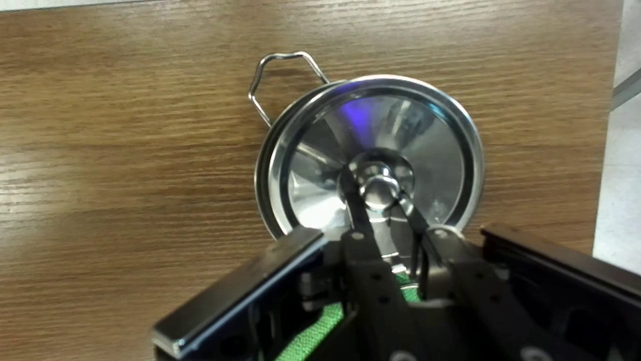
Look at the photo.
1. I need to know which is nearer the camera, the point at (431, 25) or the point at (613, 233). Answer in a sentence.
Comparing the point at (431, 25) and the point at (613, 233), the smaller distance from the camera belongs to the point at (431, 25).
2. Need depth of the point at (302, 28) from the camera. Answer in a sentence.
The distance between the lens and the point at (302, 28) is 7.7 in.
3. In three-dimensional space, how far apart are the point at (302, 28) and the point at (246, 93)? Answer in a sentence.
The direct distance between the point at (302, 28) and the point at (246, 93) works out to 1.8 in.
